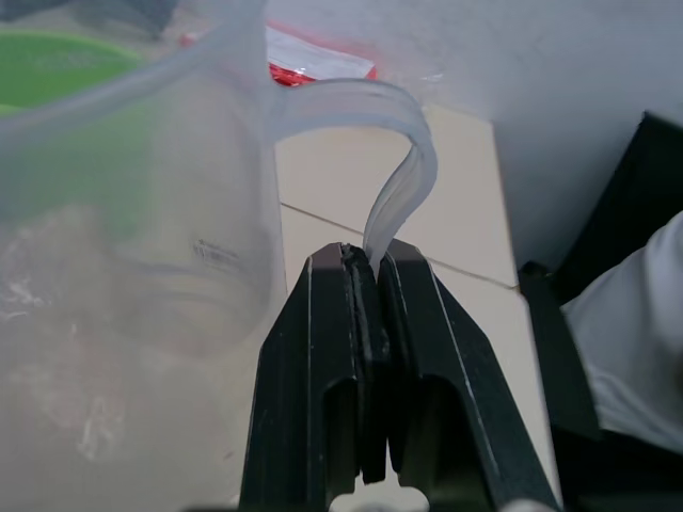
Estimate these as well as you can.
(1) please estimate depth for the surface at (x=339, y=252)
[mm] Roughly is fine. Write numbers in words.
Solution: seventy-six millimetres
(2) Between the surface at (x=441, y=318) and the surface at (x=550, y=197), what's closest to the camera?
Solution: the surface at (x=441, y=318)
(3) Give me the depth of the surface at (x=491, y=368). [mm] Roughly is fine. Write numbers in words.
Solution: sixty-one millimetres
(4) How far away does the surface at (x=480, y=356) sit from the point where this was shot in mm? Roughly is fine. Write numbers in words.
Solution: sixty-one millimetres
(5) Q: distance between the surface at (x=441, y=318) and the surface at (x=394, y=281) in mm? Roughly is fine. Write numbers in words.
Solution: ten millimetres
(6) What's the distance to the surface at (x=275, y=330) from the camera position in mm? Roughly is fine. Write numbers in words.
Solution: sixty-three millimetres
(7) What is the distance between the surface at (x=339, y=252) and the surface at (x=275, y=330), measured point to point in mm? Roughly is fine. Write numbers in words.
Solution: twenty millimetres
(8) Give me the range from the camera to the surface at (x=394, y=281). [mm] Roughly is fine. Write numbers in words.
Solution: sixty-nine millimetres
